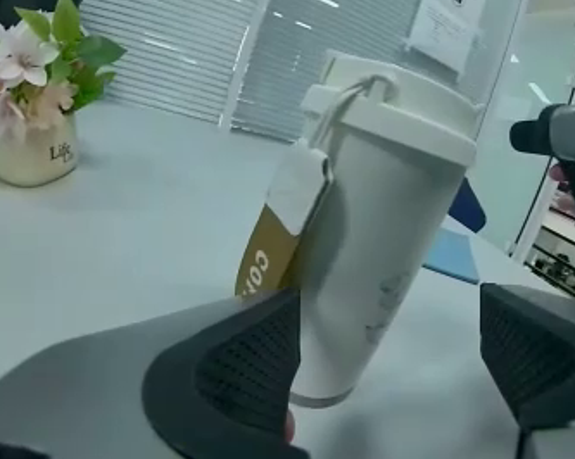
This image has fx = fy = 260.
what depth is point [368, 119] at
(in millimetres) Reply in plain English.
From where the picture was taken, point [368, 119] is about 79 mm away.
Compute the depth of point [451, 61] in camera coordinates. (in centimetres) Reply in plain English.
From the lens, point [451, 61] is about 79.6 cm away.
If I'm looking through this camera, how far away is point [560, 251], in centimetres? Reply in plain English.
The range from the camera to point [560, 251] is 156.7 cm.
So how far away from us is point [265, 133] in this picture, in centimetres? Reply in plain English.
Point [265, 133] lies at roughly 90.5 cm from the camera.
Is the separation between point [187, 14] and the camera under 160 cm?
yes
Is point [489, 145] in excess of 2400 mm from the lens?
no
